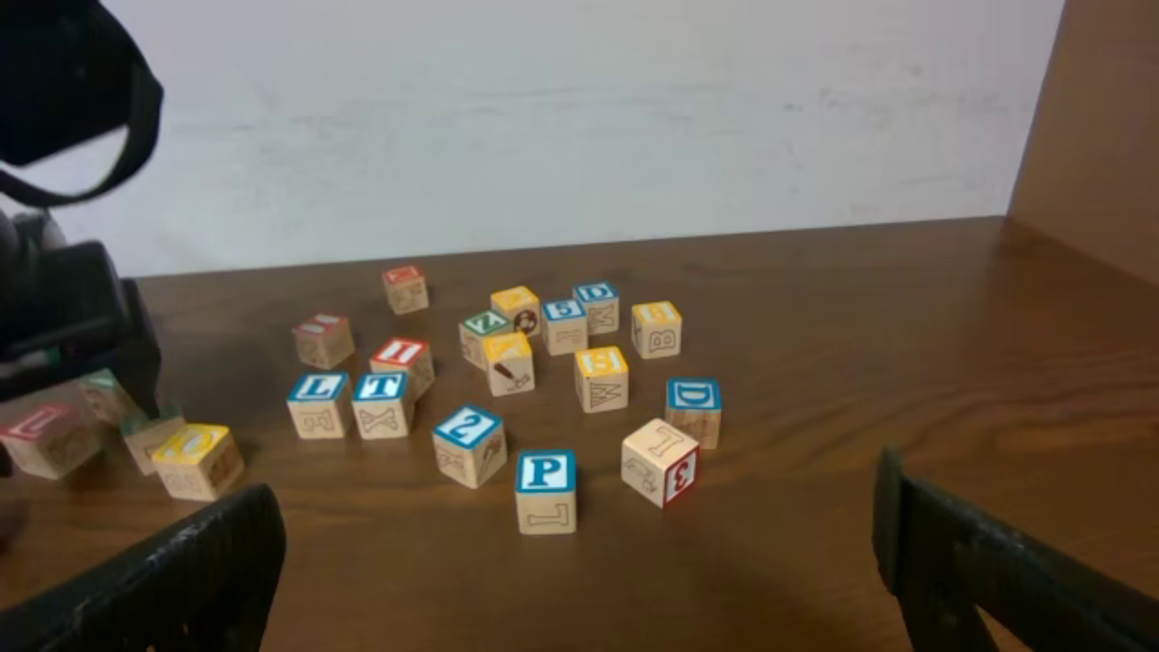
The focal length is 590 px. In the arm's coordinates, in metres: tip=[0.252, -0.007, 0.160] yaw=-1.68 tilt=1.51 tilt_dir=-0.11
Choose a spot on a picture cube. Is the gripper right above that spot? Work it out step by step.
Picture cube: pixel (468, 435)
Going straight down, the gripper lands: below the picture
Error right in the picture ≈ -0.066 m
Error up in the picture ≈ 0.190 m
Picture right, in the arm's axes = (cos(yaw), sin(yaw)) = (cos(-1.68), sin(-1.68)) = (-0.109, -0.994)
Picture up, in the arm's axes = (-sin(yaw), cos(yaw)) = (0.994, -0.109)
Move = error right × picture right + error up × picture up = -0.066 × (-0.109, -0.994) + 0.190 × (0.994, -0.109) = (0.196, 0.045) m
New position = tip + move = (0.252, -0.007) + (0.196, 0.045) = (0.448, 0.038) m
Distance to move = √(0.196² + 0.045²) = 0.201 m
Lined up (within 0.02 m)? 0.201 ≥ 0.02, so no
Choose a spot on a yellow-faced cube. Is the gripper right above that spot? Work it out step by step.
Yellow-faced cube: pixel (200, 462)
Going straight down, the gripper lands: below the picture
Error right in the picture ≈ -0.208 m
Error up in the picture ≈ 0.173 m
Picture right, in the arm's axes = (cos(yaw), sin(yaw)) = (cos(-1.68), sin(-1.68)) = (-0.109, -0.994)
Picture up, in the arm's axes = (-sin(yaw), cos(yaw)) = (0.994, -0.109)
Move = error right × picture right + error up × picture up = -0.208 × (-0.109, -0.994) + 0.173 × (0.994, -0.109) = (0.195, 0.188) m
New position = tip + move = (0.252, -0.007) + (0.195, 0.188) = (0.447, 0.181) m
Distance to move = √(0.195² + 0.188²) = 0.271 m
Lined up (within 0.02 m)? 0.271 ≥ 0.02, so no
